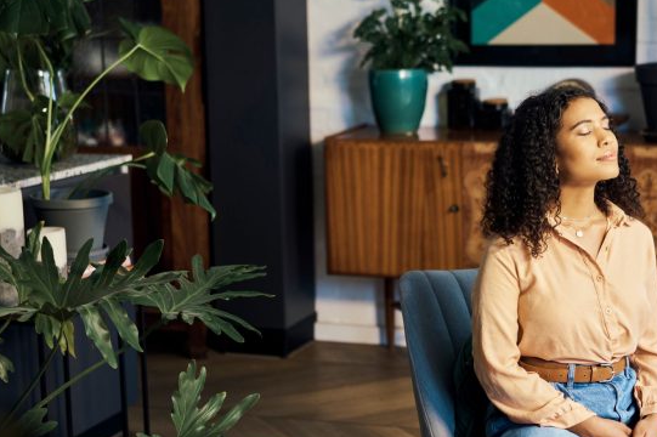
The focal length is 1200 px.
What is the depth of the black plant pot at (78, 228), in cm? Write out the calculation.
Opposite edges: (30, 203), (112, 203)
Actual size ≈ 20.7 cm
Size in pixels = 112 − 30 = 82 px
Depth = focal length × actual size / size in pixels = 1200 × 20.7 / 82 = 302.9 cm
